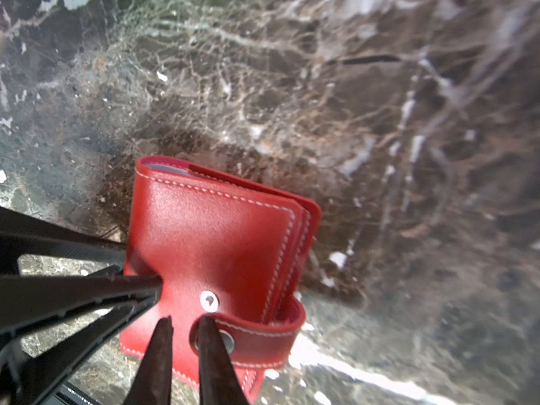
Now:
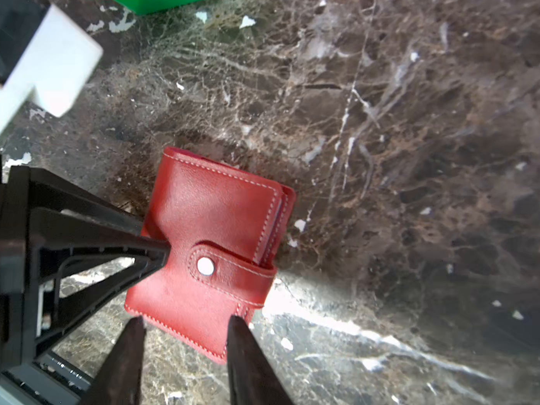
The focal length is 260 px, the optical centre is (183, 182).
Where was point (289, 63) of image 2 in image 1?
[316, 28]
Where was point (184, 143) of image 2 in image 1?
[174, 152]
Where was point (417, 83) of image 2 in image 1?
out of view
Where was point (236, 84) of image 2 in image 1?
[238, 67]
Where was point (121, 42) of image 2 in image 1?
[81, 22]
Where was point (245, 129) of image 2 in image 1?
[255, 130]
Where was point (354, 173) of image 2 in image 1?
[421, 189]
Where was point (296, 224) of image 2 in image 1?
[332, 257]
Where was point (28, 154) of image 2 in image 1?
[1, 172]
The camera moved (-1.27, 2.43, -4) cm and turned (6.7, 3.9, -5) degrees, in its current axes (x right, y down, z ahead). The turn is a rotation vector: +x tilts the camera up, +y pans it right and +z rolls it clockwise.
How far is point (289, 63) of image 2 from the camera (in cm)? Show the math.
In image 1: (316, 28)
Lens distortion: small, but non-square pixels can throw off triangulation
Depth ~ 14.2 cm
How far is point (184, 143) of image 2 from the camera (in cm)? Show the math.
In image 1: (174, 152)
Lens distortion: small
Corrected for the turn = (174, 152) rotated by (-6.7, -3.9, 5) degrees = (158, 181)
Parallax in y = 181 - 143 = 38 px
Pixels from centre = 181 - 182 = -1 px
Depth = (focal length * move down - pixels from centre * move ahead) / parallax = (260 * 2.43 - (-1) * (-4)) / 38 = (631.8 - 4) / 38 = 627.8 / 38 = 16.5 cm
